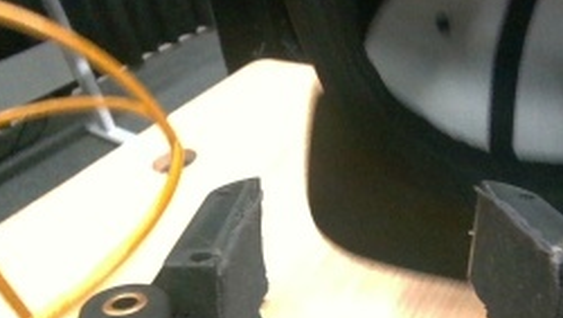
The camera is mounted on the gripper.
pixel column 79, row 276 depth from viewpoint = 41 centimetres.
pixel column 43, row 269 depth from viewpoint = 43 centimetres.
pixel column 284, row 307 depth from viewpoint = 35 centimetres.
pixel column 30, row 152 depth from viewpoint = 198 centimetres.
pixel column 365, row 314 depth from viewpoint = 33 centimetres.
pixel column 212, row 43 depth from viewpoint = 268 centimetres.
